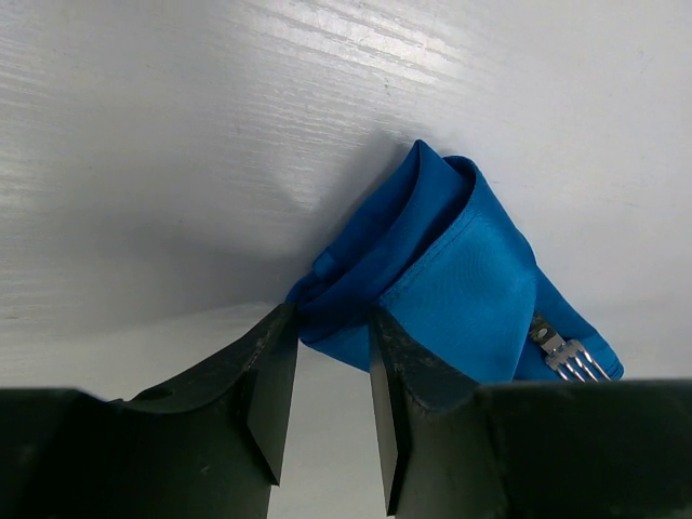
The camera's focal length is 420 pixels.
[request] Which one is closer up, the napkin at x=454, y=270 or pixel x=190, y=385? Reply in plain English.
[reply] Closer: pixel x=190, y=385
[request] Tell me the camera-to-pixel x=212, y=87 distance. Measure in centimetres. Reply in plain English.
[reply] I'd estimate 11.4 cm.
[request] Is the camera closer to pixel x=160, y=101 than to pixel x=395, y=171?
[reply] yep
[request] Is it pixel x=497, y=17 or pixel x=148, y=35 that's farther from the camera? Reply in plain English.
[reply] Pixel x=497, y=17, it's more distant.
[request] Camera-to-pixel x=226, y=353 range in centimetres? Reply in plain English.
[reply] 9.7 cm or so.
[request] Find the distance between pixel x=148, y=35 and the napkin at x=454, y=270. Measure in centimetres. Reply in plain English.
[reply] Looks like 11.8 cm.
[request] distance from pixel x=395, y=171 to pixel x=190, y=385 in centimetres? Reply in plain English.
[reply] ~9.7 cm
